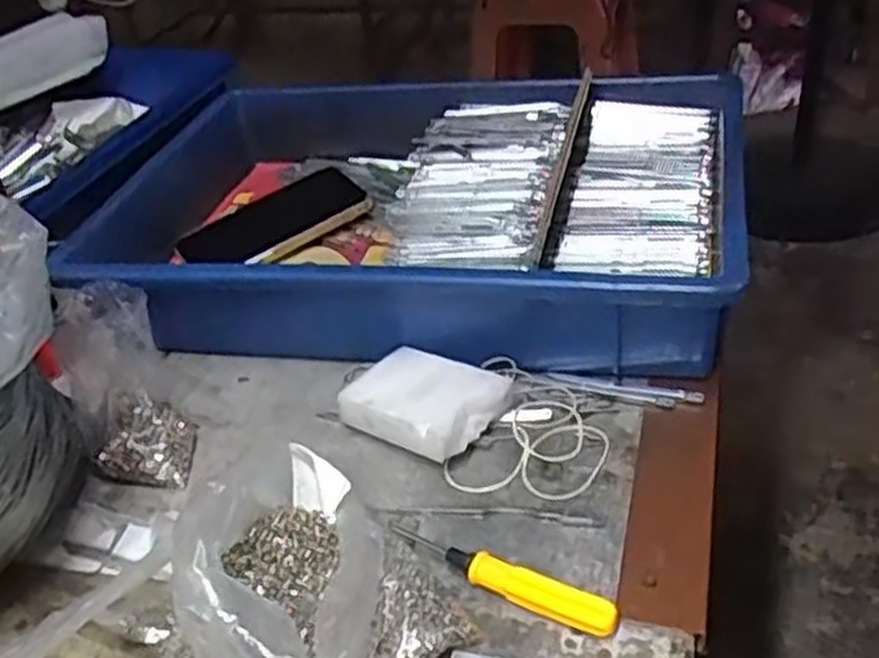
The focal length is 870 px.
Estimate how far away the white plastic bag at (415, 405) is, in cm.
49.4
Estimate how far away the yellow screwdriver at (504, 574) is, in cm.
40.5
